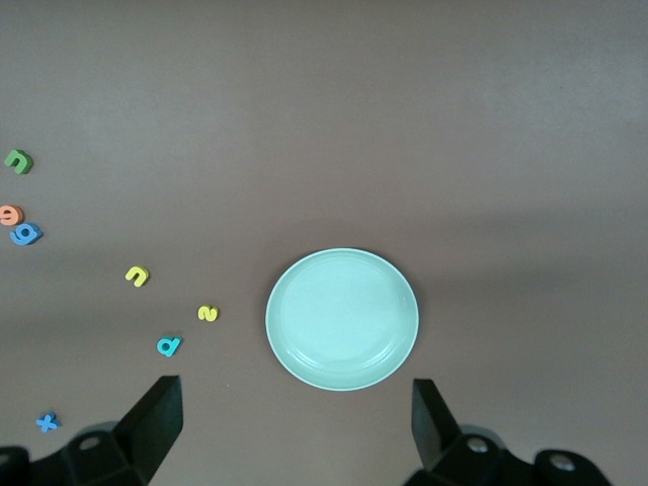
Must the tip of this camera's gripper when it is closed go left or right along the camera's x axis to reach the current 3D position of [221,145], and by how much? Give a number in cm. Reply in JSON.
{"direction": "left", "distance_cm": 12.0}

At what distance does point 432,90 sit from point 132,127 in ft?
1.21

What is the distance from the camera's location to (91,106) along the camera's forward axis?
0.48m

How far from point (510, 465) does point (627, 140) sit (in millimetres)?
530

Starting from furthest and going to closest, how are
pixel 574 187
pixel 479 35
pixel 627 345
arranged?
1. pixel 627 345
2. pixel 574 187
3. pixel 479 35

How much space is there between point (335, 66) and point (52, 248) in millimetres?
436

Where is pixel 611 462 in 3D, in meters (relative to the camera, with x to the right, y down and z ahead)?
(0.419, 0.321, 0.573)

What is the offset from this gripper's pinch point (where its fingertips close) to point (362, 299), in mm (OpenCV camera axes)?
(59, 13, 357)

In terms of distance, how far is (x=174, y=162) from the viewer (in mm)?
489

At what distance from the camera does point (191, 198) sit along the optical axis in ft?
1.64

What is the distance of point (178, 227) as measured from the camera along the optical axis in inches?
19.96

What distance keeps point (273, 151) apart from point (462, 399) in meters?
0.43

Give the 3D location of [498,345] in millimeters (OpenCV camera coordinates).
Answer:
(237, 139, 537)

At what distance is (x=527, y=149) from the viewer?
482mm

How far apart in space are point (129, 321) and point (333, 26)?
46.3 cm

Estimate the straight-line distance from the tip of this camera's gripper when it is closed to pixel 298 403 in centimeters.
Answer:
43.1

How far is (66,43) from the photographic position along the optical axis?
1.512ft

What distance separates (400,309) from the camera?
519mm

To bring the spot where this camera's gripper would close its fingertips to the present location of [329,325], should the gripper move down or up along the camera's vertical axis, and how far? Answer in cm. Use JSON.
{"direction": "down", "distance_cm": 5.0}

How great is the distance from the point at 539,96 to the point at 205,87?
0.40m

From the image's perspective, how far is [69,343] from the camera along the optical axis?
21.39 inches

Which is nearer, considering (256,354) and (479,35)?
(479,35)

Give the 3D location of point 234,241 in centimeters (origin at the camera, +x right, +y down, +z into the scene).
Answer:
(-12.0, -0.4, 51.0)

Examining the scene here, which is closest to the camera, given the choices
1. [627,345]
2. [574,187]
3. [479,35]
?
[479,35]

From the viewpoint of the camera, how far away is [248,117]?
18.78 inches

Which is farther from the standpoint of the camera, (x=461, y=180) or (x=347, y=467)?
(x=347, y=467)

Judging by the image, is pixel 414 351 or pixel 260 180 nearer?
pixel 260 180
